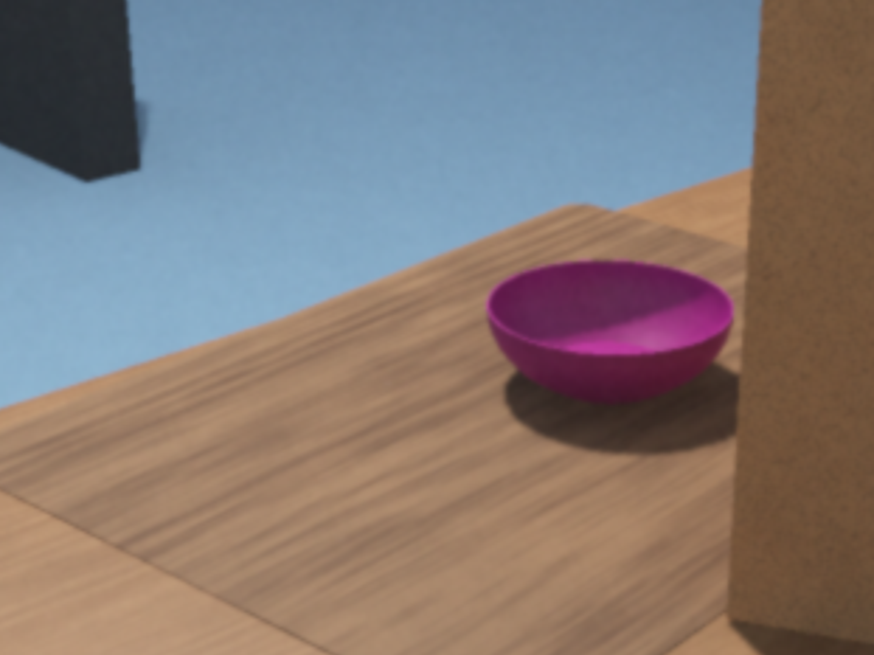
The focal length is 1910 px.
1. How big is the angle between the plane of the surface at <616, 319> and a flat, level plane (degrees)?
43°
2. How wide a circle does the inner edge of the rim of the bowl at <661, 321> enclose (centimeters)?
10.1 cm
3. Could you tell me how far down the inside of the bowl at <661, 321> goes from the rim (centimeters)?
3.0 cm
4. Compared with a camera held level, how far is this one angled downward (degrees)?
23°
